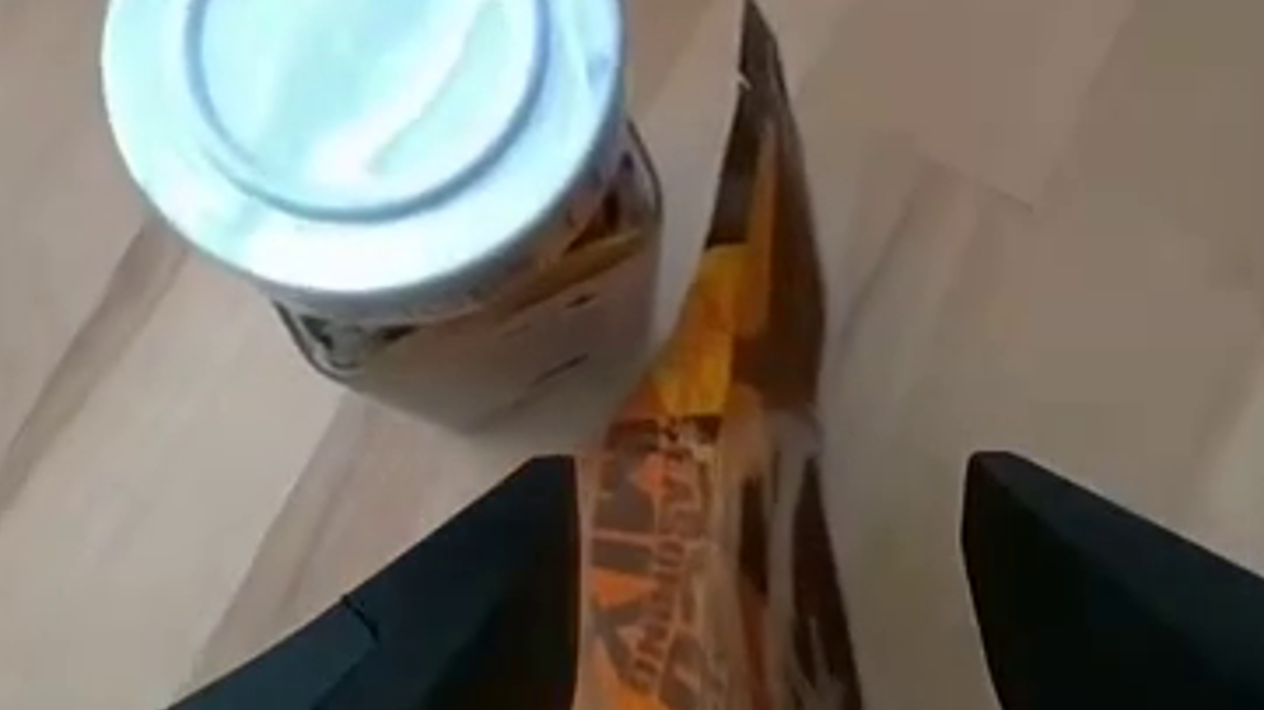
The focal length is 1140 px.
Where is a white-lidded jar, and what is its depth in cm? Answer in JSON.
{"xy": [365, 26], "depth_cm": 9.5}
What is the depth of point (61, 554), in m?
0.190
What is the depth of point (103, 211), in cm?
20.1
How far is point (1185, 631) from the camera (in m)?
0.068
